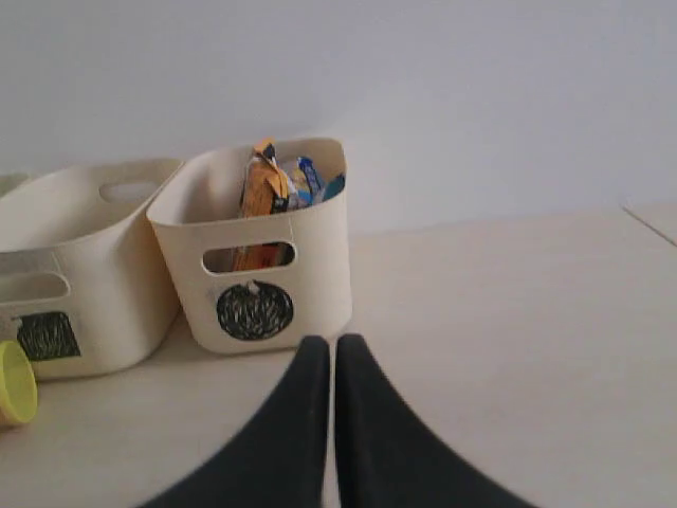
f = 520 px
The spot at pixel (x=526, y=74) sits 61.5 centimeters from the camera.
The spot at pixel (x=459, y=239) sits 66.2 centimeters from the camera.
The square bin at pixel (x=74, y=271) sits 42.9 centimeters from the camera.
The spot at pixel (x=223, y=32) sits 58.7 centimeters from the camera.
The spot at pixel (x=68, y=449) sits 41.0 centimeters from the camera.
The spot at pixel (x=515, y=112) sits 63.6 centimeters from the camera.
